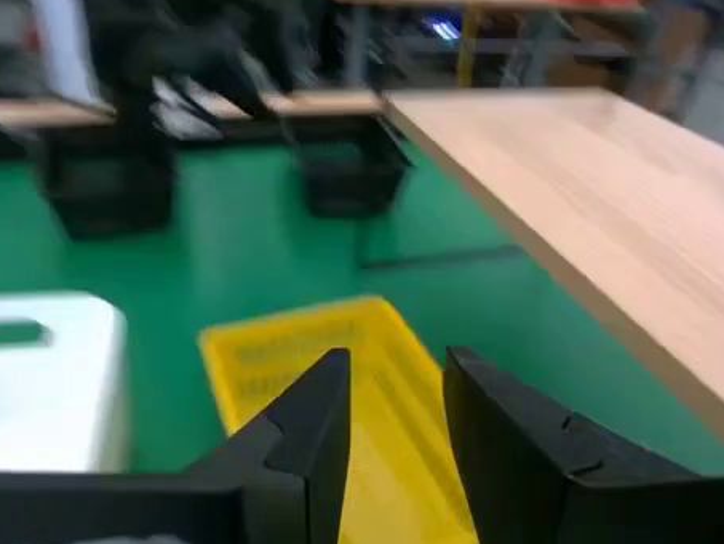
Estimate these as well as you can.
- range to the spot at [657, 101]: 329.8 cm
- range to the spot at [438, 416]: 27.9 cm
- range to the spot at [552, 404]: 7.7 cm
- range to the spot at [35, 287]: 36.9 cm
